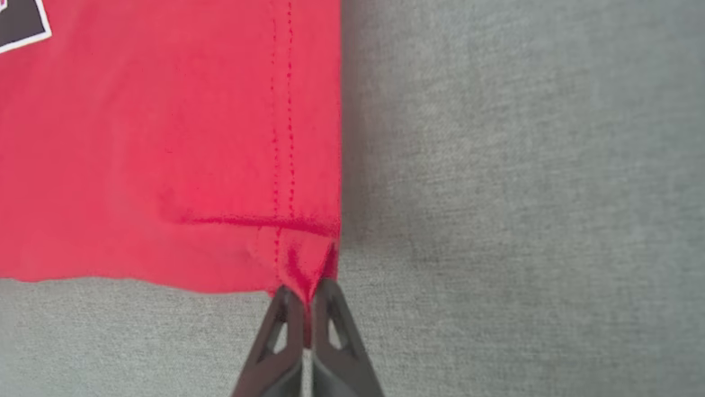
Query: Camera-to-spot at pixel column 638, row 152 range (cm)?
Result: 11.1cm.
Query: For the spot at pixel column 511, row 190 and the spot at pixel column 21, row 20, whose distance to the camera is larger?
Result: The spot at pixel column 21, row 20.
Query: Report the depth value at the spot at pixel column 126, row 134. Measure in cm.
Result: 14.9cm.
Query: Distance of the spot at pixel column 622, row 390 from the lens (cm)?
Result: 11.4cm.
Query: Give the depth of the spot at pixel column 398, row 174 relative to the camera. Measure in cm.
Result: 13.1cm.
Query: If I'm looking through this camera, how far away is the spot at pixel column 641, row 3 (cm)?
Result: 11.0cm.
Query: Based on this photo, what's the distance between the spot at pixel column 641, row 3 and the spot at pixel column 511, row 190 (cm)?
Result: 4.9cm.
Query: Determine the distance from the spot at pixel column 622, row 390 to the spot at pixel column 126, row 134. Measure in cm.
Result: 16.7cm.
